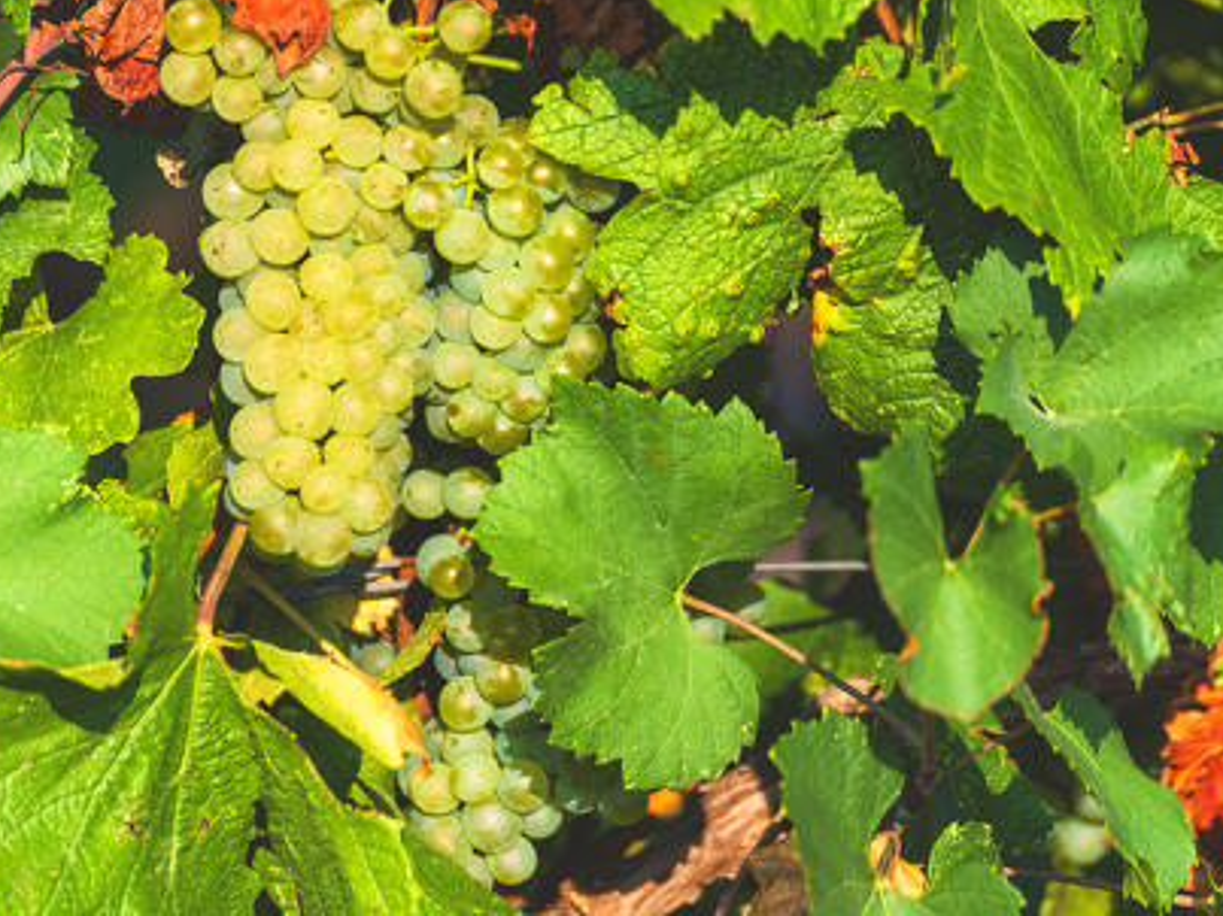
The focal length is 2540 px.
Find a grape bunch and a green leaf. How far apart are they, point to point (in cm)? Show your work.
Grape bunch: at (380, 268), depth ≈ 72.2 cm
Green leaf: at (644, 583), depth ≈ 71.6 cm
Difference across the image ≈ 11.6 cm
Depth difference = 72.2 - 71.6 = 0.6 cm
Total distance = √(difference across the image² + depth difference²) = √(11.6² + 0.6²) = 11.6 cm
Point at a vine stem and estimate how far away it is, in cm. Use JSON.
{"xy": [811, 665], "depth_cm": 71.9}
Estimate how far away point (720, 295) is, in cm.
73.3
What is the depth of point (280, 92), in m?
0.720
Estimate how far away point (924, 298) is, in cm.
74.2
